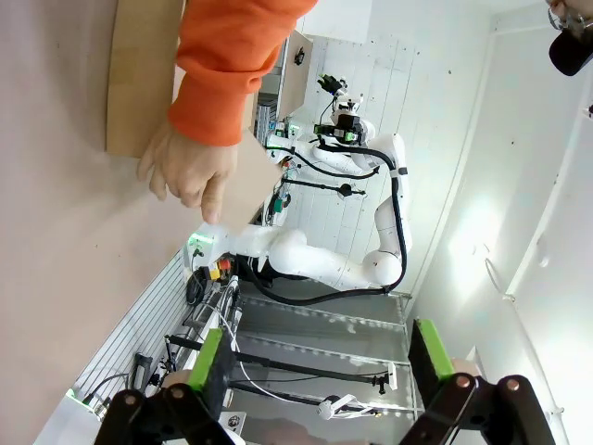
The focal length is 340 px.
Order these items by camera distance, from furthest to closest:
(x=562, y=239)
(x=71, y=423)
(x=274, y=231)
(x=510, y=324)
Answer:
1. (x=510, y=324)
2. (x=562, y=239)
3. (x=274, y=231)
4. (x=71, y=423)

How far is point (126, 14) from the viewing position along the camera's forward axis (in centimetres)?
31.5

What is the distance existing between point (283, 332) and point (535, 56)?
11.590 feet

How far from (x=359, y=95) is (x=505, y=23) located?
1.709 metres

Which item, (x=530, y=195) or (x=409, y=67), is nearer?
(x=530, y=195)

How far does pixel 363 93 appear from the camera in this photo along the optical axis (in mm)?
3230

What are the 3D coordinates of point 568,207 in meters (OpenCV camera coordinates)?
(1.620, -0.122, 1.532)

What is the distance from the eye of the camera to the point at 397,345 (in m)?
3.406

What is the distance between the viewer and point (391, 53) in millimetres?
2966

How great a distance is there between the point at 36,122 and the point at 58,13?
11.7 cm

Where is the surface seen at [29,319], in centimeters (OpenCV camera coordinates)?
(-30.1, 10.3, 28.1)

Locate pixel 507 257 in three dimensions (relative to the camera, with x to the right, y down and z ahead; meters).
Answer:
(1.619, 0.228, 2.227)

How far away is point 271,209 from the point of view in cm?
226.0

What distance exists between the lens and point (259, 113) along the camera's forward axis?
6.162ft

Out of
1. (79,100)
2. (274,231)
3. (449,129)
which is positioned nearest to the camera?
(79,100)

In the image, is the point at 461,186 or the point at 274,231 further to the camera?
the point at 461,186

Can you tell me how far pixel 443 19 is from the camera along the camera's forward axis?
266.0cm

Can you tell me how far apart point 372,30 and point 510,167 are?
186.1 centimetres

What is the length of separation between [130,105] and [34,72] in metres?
0.142

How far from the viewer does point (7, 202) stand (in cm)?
23.7

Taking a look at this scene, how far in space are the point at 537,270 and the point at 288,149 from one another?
1.810 metres

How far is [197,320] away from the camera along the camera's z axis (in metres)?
1.200

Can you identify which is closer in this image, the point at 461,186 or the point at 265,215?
the point at 265,215
